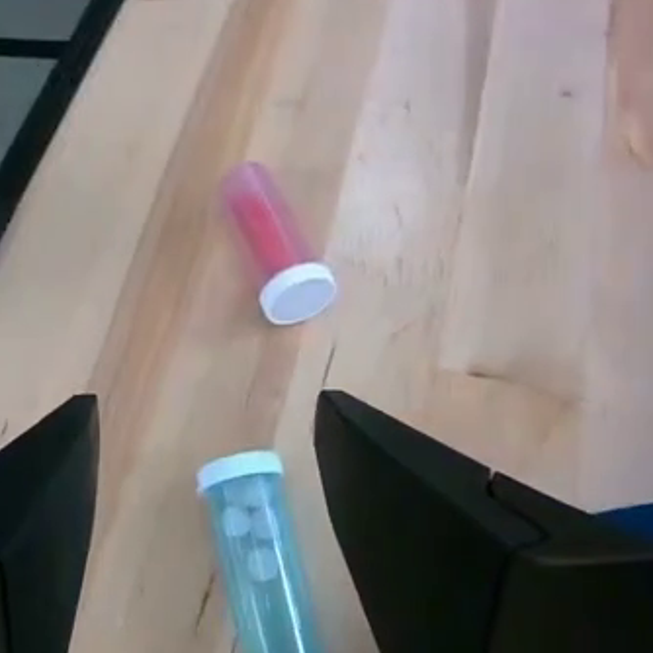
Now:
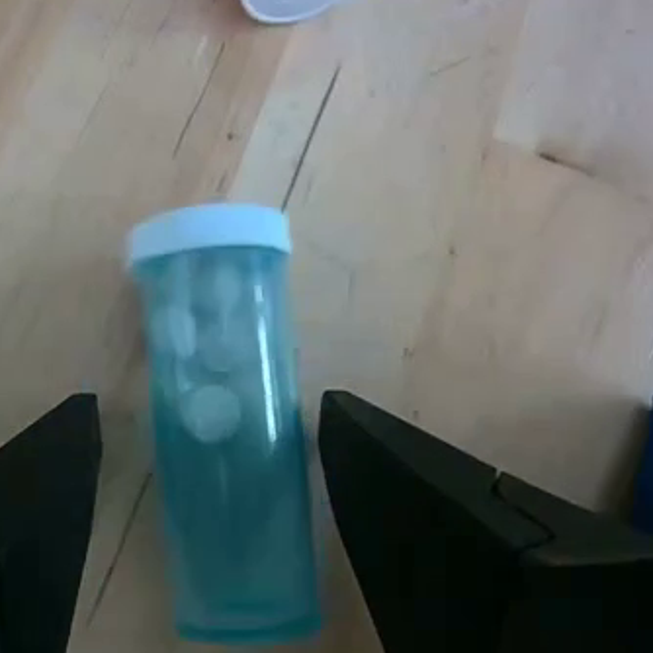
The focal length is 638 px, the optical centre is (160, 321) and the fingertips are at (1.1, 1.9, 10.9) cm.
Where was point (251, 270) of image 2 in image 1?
[260, 487]
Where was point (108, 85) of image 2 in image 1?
[204, 377]
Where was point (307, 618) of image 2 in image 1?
out of view
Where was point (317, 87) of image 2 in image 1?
[323, 356]
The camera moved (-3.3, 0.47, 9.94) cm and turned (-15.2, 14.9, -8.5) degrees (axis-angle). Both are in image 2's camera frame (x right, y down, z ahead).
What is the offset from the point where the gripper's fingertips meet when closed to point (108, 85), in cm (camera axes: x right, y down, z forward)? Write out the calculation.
Same point in image 1: (204, 377)
Lens distortion: small
Corrected for the turn = (204, 377) rotated by (15.2, -14.9, 8.5) degrees = (40, 199)
Parallax in y = 199 − 85 = 114 px
Pixels from centre = 199 − 321 = -122 px
Depth = (focal length × move down − pixels from centre × move ahead) / parallax = (638 × 0.47 − (-122) × 9.94) / 114 = (299.86 − (-1212.68)) / 114 = 1512.54 / 114 = 13.3 cm
Right of the camera = (x − centre x) × depth / focal length = (108 − 160) × 13.3 / 638 = -1.1 cm
Down from the camera = (y − centre y) × depth / focal length = (85 − 321) × 13.3 / 638 = -4.9 cm
Offset = (right, down, depth) − fingertips = (-1.1, -4.9, 13.3) − (1.1, 1.9, 10.9) = (-2.2, -6.8, 2.4) cm
Between the fingers? no
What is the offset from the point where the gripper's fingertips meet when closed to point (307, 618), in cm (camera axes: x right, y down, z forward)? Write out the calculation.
Same point in image 1: out of view, so can't triangulate
Estimated depth ≈ 10.3 cm
Right of the camera = (x − centre x) × depth / focal length = (307 − 160) × 10.3 / 638 = 2.4 cm
Down from the camera = (y − centre y) × depth / focal length = (618 − 321) × 10.3 / 638 = 4.8 cm
Offset = (right, down, depth) − fingertips = (2.4, 4.8, 10.3) − (1.1, 1.9, 10.9) = (1.3, 2.9, -0.6) cm
Between the fingers? no
